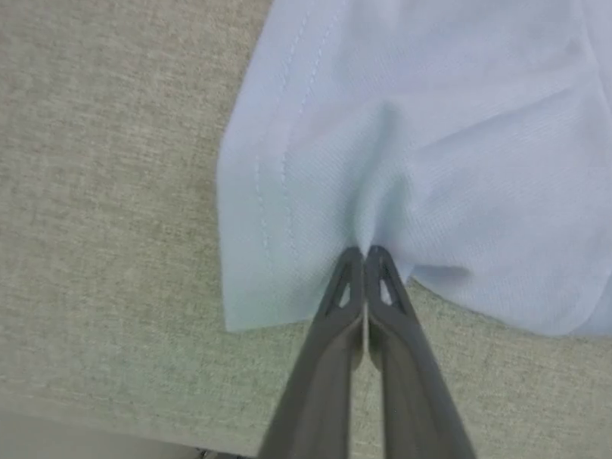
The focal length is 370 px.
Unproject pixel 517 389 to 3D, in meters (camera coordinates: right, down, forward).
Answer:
(0.071, 0.054, 0.115)

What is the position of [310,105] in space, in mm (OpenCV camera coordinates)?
(1, -36, 107)

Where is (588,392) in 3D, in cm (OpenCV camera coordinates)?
(9.8, 5.7, 11.4)

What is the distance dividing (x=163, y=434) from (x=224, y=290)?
5.2 centimetres

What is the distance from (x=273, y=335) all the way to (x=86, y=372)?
0.058 m

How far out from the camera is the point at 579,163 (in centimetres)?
10.2

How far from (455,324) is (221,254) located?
0.076 metres

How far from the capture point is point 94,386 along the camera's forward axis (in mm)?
119

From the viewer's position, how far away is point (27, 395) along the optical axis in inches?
4.67

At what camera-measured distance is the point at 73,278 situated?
0.379 feet

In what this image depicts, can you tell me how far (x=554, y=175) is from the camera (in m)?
0.101

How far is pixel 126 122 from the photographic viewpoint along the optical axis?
0.371ft

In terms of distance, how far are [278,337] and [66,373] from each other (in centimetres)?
6.5

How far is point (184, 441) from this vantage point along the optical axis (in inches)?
4.75

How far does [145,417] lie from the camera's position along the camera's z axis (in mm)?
120

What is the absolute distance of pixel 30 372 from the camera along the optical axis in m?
0.118

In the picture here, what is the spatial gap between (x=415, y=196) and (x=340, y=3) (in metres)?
0.061

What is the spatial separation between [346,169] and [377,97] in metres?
0.022
